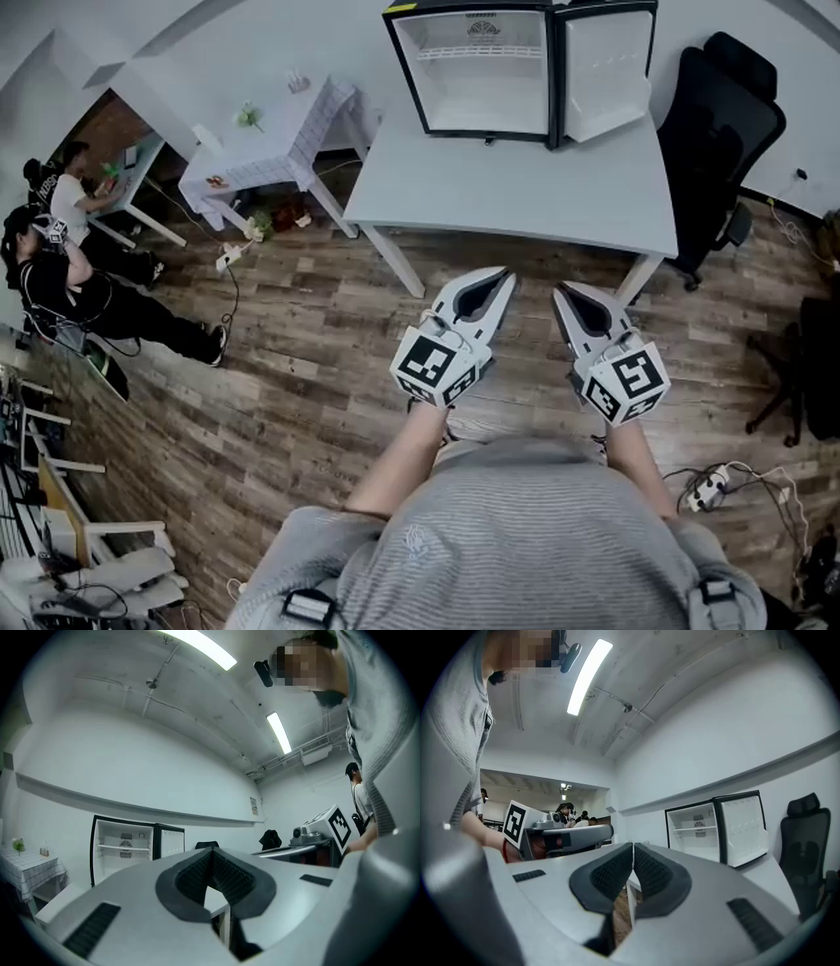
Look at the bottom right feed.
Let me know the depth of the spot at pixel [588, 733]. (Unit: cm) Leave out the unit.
210.0
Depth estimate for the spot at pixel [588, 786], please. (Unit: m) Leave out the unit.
2.302
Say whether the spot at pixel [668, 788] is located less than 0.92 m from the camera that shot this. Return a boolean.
False
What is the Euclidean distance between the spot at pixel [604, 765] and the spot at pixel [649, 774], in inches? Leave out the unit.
58.3
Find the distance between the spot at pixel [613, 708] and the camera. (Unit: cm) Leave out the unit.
155.4
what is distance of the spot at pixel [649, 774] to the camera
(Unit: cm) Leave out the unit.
171.8
